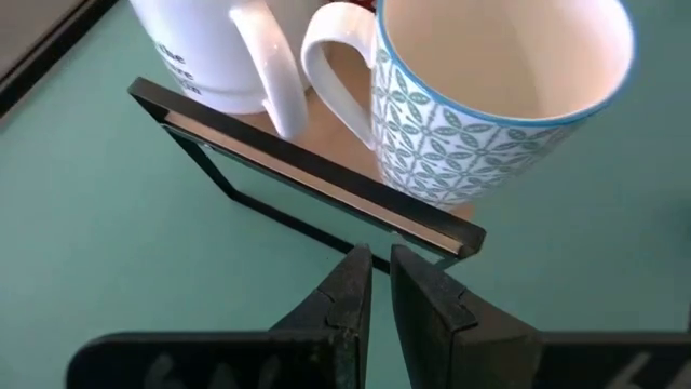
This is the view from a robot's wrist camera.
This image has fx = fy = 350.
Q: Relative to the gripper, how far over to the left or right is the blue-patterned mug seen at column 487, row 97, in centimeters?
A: 5 centimeters right
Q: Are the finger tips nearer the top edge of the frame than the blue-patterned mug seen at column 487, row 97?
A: no
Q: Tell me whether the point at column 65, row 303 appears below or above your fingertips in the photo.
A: below
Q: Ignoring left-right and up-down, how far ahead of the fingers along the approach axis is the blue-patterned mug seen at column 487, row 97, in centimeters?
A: 7 centimeters
